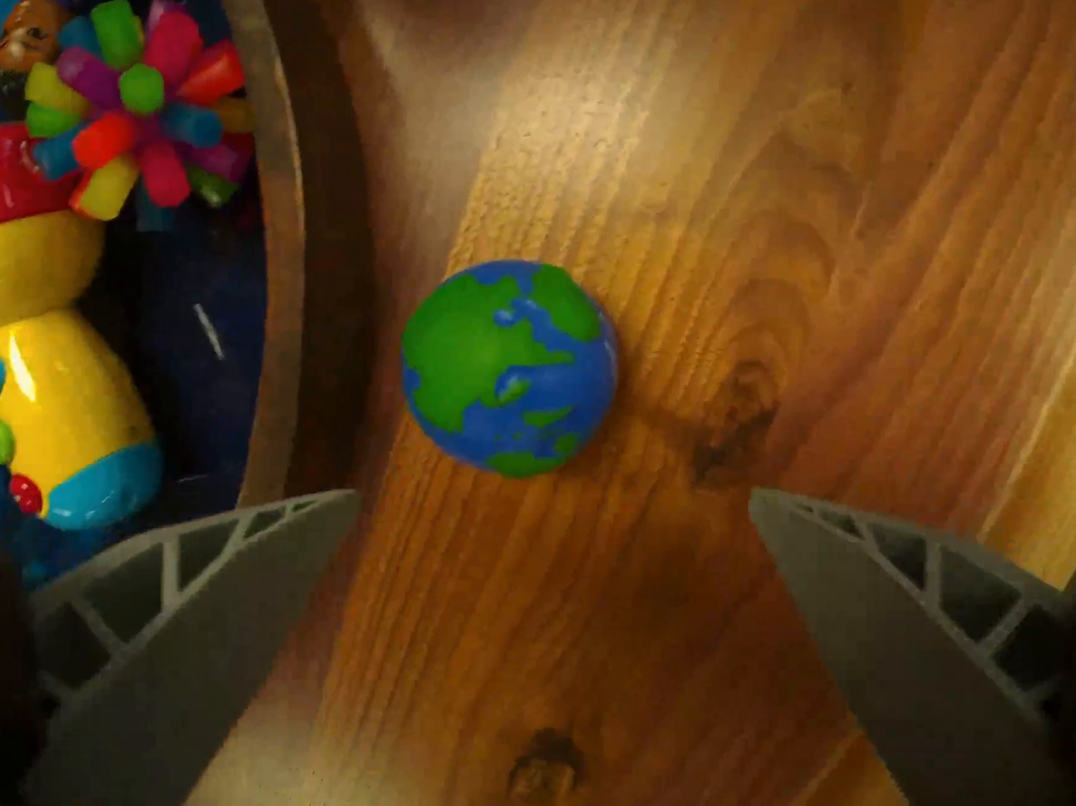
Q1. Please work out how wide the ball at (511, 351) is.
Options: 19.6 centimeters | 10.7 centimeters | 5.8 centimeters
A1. 5.8 centimeters

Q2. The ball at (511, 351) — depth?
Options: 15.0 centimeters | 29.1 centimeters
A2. 15.0 centimeters

